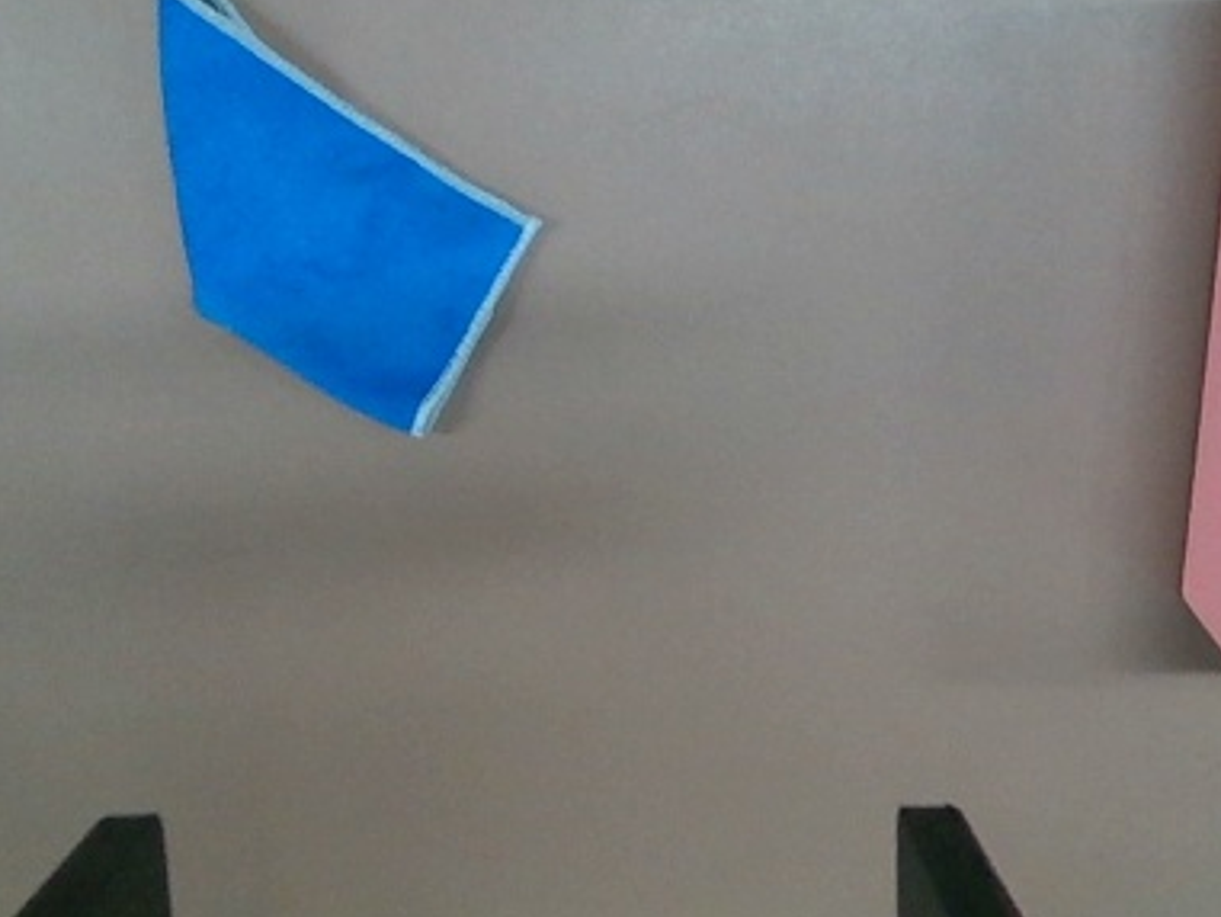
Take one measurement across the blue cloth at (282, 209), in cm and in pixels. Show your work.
Actual span ≈ 12.9 cm
Endpoints: (199, 312), (360, 116)
Apparent span = sqrt((360 - 199)^2 + (312 - 116)^2) = 254 px
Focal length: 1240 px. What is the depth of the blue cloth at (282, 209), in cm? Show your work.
Distance = focal length * actual span / apparent span = 1240 * 12.9 / 254 = 63.0 cm
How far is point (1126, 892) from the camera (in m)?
0.664
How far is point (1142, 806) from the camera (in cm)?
65.4
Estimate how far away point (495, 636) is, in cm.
65.1
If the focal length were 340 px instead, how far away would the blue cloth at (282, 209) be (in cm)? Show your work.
Distance = focal length * actual span / apparent span = 340 * 12.9 / 254 = 17.3 cm
